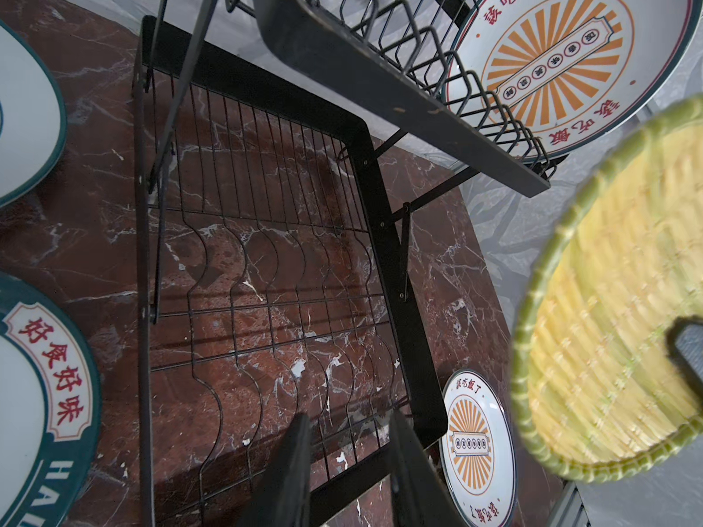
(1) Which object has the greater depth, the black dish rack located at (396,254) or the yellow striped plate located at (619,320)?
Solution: That would be the black dish rack.
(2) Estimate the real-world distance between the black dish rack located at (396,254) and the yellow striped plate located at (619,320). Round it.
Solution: My estimate is 0.27 m.
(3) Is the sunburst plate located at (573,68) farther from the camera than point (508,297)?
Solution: no
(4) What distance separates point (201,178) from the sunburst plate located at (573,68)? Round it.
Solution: I get 0.36 m.
